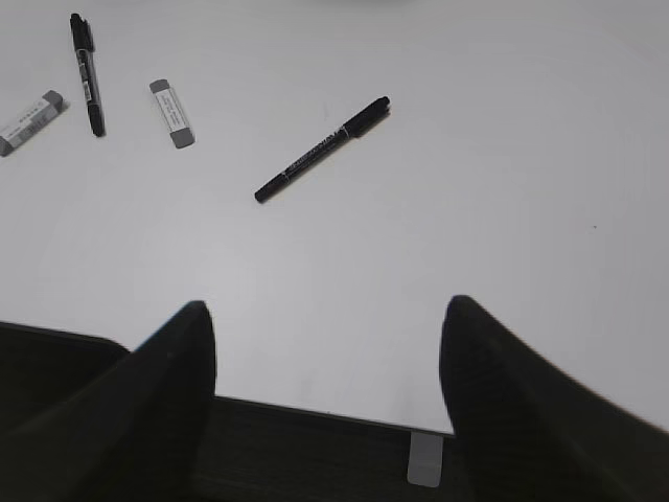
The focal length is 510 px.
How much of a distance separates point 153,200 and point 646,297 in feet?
1.155

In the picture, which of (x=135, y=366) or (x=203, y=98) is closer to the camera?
(x=135, y=366)

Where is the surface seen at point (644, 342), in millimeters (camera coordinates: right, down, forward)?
(198, 71, 333)

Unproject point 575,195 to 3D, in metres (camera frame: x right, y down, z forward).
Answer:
(0.178, -0.027, 0.385)

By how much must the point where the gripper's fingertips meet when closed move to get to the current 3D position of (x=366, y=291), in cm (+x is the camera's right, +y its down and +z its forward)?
(2.1, 1.5, 22.7)

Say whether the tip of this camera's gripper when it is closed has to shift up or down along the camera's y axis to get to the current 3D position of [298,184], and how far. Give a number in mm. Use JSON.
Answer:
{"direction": "up", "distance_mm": 61}

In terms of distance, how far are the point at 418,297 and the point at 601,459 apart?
0.935 feet

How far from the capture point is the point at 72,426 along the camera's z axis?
0.236 feet

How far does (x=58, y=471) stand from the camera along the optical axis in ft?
0.200

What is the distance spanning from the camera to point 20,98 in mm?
425

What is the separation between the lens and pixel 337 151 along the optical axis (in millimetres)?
403

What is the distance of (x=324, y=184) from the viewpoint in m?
0.388

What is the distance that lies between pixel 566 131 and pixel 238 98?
26.7cm

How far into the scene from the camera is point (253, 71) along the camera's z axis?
441 mm

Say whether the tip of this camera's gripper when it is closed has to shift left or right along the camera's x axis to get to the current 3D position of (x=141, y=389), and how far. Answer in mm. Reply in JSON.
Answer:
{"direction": "left", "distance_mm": 30}

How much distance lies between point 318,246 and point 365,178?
2.66 inches

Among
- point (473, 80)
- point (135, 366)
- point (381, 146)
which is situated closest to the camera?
point (135, 366)

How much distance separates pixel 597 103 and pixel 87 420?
0.454 metres

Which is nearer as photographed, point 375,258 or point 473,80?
point 375,258

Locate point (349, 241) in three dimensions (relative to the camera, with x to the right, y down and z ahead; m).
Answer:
(0.009, 0.007, 0.366)

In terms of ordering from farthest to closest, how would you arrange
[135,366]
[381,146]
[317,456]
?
[317,456] > [381,146] > [135,366]

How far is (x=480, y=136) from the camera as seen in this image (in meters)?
0.410

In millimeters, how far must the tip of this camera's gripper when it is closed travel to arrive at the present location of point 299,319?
221

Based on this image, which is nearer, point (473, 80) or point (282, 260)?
point (282, 260)

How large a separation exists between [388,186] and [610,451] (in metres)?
0.329

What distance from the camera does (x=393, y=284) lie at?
350 mm

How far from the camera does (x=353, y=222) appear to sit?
1.223ft
